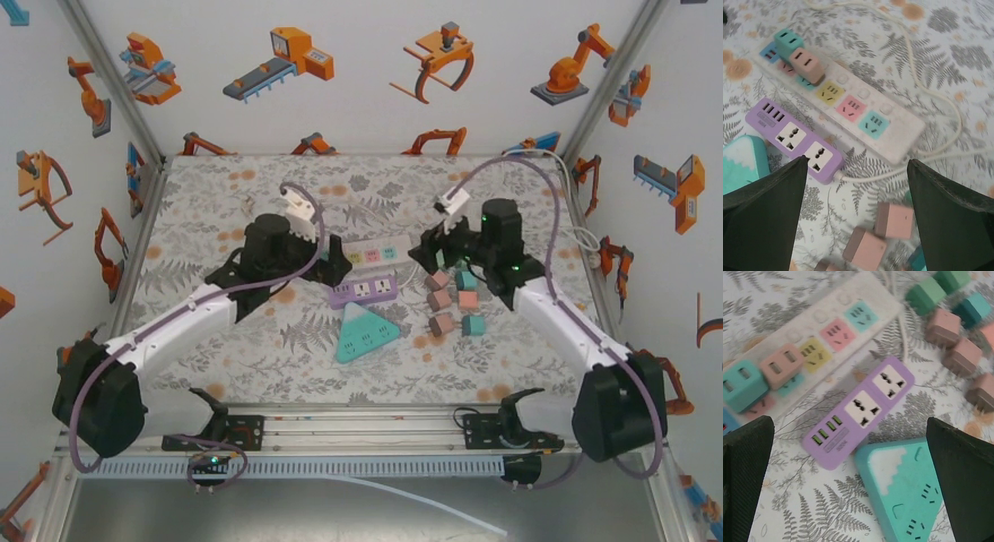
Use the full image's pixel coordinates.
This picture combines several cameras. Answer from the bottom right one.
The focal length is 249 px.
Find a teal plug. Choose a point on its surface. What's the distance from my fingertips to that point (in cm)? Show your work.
Where the fingertips would meet: at (849, 421), depth ≈ 14.9 cm
Teal plug: at (740, 385), depth ≈ 21.9 cm
Forward = object depth − fingertip depth = 21.9 − 14.9 = 7.0 cm
Right of the fingertips ≈ -9.5 cm
Down from the fingertips ≈ -2.3 cm
Total distance = √(forward² + right² + down²) = √(7.0² + (-9.5)² + (-2.3)²) = 12.0 cm
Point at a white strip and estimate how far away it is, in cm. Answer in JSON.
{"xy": [836, 320], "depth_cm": 30.8}
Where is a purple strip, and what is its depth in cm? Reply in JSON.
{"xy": [859, 412], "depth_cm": 28.9}
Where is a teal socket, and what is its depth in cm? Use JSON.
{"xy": [906, 497], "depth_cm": 27.3}
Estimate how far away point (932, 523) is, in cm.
28.3
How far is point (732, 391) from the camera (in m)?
0.216
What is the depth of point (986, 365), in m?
0.389
